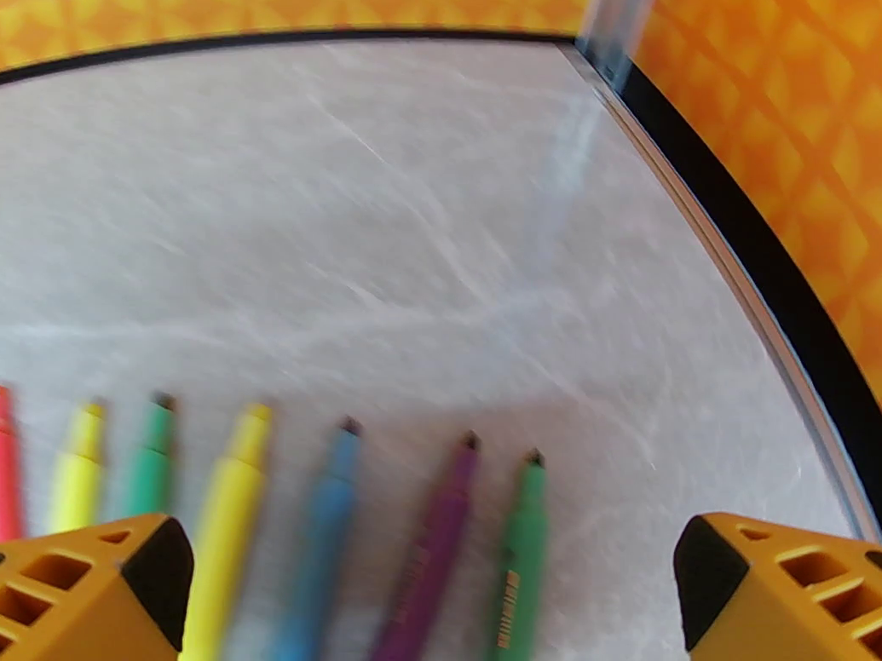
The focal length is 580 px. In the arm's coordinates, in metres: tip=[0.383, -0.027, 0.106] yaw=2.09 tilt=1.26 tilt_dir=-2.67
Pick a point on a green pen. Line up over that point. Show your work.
Green pen: at (527, 529)
Going straight down, the gripper lands at: (382, 617)
Offset right in the image ≈ 0.047 m
Offset up in the image ≈ 0.030 m
Image right, in the arm's axes = (cos(yaw), sin(yaw)) = (cos(2.09), sin(2.09)) = (-0.496, 0.868)
Image up, in the arm's axes = (-sin(yaw), cos(yaw)) = (-0.868, -0.496)
Move = offset right * image right + offset up * image up = 0.047 * (-0.496, 0.868) + 0.030 * (-0.868, -0.496) = (-0.049, 0.026) m
Target = tip + move = (0.383, -0.027) + (-0.049, 0.026) = (0.334, -0.001) m
Distance to move = sqrt((-0.049)^2 + 0.026^2) = 0.055 m
Lined up before moving (within 0.02 m)? 0.055 >= 0.02, so no
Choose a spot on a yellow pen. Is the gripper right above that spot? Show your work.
Yellow pen: at (239, 480)
Going straight down, the gripper lands at: (382, 617)
Offset right in the image ≈ -0.051 m
Offset up in the image ≈ 0.040 m
Image right, in the arm's axes = (cos(yaw), sin(yaw)) = (cos(2.09), sin(2.09)) = (-0.496, 0.868)
Image up, in the arm's axes = (-sin(yaw), cos(yaw)) = (-0.868, -0.496)
Move = offset right * image right + offset up * image up = -0.051 * (-0.496, 0.868) + 0.040 * (-0.868, -0.496) = (-0.009, -0.064) m
Target = tip + move = (0.383, -0.027) + (-0.009, -0.064) = (0.374, -0.091) m
Distance to move = sqrt((-0.009)^2 + (-0.064)^2) = 0.065 m
Lined up (within 0.02 m)? 0.065 >= 0.02, so no
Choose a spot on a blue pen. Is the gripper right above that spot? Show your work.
Blue pen: at (299, 640)
Going straight down, the gripper lands at: (382, 617)
Offset right in the image ≈ -0.027 m
Offset up in the image ≈ -0.012 m
Image right, in the arm's axes = (cos(yaw), sin(yaw)) = (cos(2.09), sin(2.09)) = (-0.496, 0.868)
Image up, in the arm's axes = (-sin(yaw), cos(yaw)) = (-0.868, -0.496)
Move = offset right * image right + offset up * image up = -0.027 * (-0.496, 0.868) + (-0.012) * (-0.868, -0.496) = (0.024, -0.017) m
Target = tip + move = (0.383, -0.027) + (0.024, -0.017) = (0.407, -0.044) m
Distance to move = sqrt(0.024^2 + (-0.017)^2) = 0.029 m
Lined up (within 0.02 m)? 0.029 >= 0.02, so no
